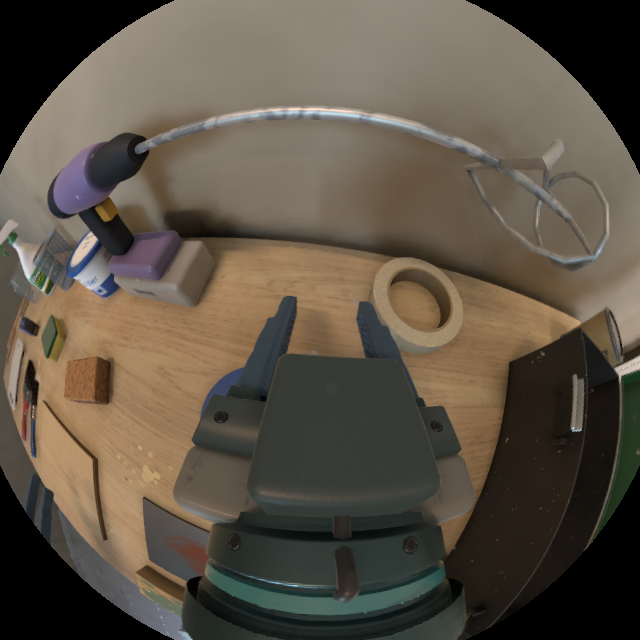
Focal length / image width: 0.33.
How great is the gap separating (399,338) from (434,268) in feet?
0.355

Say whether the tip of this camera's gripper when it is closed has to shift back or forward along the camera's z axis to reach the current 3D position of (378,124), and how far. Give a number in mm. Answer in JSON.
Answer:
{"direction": "back", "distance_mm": 104}

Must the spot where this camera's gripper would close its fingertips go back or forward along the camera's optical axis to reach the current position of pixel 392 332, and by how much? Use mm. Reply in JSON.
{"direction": "forward", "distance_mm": 29}

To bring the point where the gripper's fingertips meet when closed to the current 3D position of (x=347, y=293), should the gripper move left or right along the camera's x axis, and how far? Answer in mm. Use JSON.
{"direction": "right", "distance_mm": 25}

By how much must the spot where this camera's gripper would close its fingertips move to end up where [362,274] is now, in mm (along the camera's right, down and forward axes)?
(46, -46, 82)

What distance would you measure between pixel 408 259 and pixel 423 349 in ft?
0.357

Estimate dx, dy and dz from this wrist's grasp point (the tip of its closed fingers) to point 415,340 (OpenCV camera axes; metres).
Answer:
(0.086, 0.029, 0.021)

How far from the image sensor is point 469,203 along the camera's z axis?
0.563 ft

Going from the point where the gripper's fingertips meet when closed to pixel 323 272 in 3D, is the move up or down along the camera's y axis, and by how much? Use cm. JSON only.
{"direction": "up", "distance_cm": 4.7}

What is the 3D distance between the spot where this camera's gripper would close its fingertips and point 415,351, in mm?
109

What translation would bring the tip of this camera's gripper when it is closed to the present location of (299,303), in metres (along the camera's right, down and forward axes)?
(-0.028, -0.009, 0.063)

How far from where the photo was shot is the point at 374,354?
4.28 inches

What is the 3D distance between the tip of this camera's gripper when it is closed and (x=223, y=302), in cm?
13.5

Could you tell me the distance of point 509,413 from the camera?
165 mm

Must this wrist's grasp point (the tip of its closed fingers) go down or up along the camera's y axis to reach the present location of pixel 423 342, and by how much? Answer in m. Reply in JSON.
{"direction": "down", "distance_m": 0.031}

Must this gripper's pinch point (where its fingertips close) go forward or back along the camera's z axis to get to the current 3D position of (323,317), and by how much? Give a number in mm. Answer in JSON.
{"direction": "forward", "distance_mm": 57}

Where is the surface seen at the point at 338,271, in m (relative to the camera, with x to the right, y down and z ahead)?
(0.022, -0.059, 0.251)

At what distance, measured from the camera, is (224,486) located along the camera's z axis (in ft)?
0.116

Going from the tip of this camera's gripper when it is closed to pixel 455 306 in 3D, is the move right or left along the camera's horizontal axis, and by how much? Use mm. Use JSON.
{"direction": "right", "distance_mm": 149}

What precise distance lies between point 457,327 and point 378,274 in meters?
0.106
